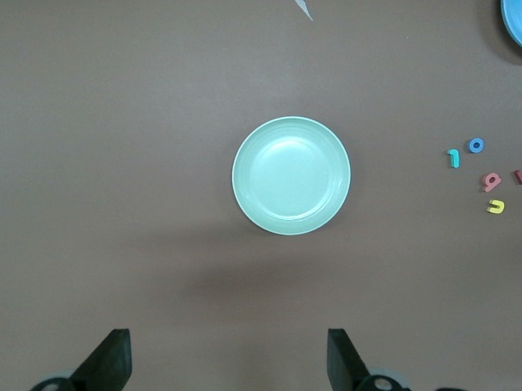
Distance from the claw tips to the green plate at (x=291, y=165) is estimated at 17.2 inches.
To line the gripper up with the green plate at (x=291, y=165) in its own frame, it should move 3.1 inches to the right and 4.0 inches up.
